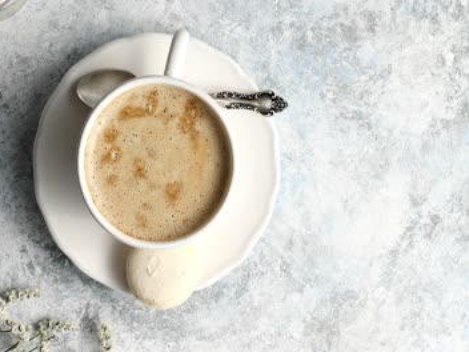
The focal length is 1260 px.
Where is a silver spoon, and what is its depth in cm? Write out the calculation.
Location: (225, 99)
Endpoints: (79, 83), (287, 104)
Apparent span = √((287 - 79)² + (104 - 83)²) = 209 px
Real span ≈ 13.1 cm
Distance = focal length · real span / apparent span = 1260 · 13.1 / 209 = 79.0 cm
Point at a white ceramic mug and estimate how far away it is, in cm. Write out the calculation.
Location: (136, 83)
Endpoints: (131, 246), (179, 30)
Apparent span = √((179 - 131)² + (246 - 30)²) = 221 px
Real span ≈ 13.2 cm
Distance = focal length · real span / apparent span = 1260 · 13.2 / 221 = 75.3 cm
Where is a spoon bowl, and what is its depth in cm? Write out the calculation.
Location: (100, 84)
Endpoints: (77, 95), (129, 72)
Apparent span = √((129 - 77)² + (95 - 72)²) = 57 px
Real span ≈ 3.6 cm
Distance = focal length · real span / apparent span = 1260 · 3.6 / 57 = 79.6 cm
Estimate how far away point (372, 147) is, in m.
0.848
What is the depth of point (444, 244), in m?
0.855
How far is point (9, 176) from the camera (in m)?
0.841
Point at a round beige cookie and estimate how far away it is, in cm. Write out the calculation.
Location: (163, 275)
Endpoints: (127, 279), (197, 271)
Apparent span = √((197 - 127)² + (279 - 271)²) = 70 px
Real span ≈ 4.5 cm
Distance = focal length · real span / apparent span = 1260 · 4.5 / 70 = 81.0 cm
